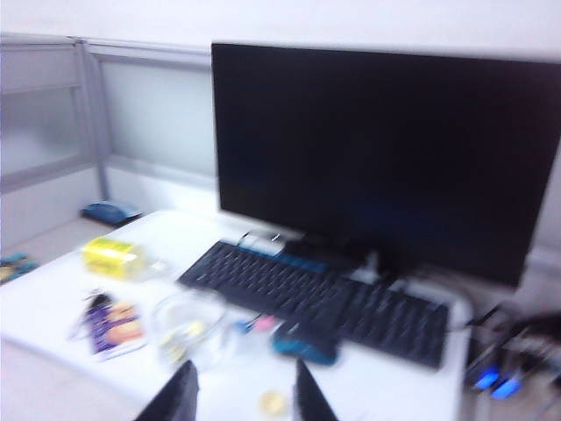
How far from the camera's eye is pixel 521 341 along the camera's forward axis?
62.0 cm

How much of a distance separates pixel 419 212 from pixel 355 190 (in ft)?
0.342

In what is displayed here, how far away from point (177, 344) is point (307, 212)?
301 mm

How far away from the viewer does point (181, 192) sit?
97.8 centimetres

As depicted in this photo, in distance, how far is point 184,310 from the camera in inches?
25.54

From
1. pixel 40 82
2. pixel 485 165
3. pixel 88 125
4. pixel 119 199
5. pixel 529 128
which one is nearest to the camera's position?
pixel 529 128

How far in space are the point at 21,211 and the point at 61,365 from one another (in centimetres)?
48.1

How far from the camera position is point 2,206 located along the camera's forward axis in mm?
887

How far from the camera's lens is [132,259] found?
0.694 meters

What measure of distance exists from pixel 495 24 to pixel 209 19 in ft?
1.707

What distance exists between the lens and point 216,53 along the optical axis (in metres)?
0.684

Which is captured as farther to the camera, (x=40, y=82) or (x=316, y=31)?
(x=40, y=82)

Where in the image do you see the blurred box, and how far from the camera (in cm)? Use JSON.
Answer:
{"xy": [187, 326], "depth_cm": 61.0}

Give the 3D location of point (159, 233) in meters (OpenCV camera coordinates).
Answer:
(-0.280, 0.054, 0.885)

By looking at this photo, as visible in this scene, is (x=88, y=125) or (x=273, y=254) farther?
(x=88, y=125)

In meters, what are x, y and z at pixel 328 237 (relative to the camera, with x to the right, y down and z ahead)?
(0.076, 0.050, 0.706)

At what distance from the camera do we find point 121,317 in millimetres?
617

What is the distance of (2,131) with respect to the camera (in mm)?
878
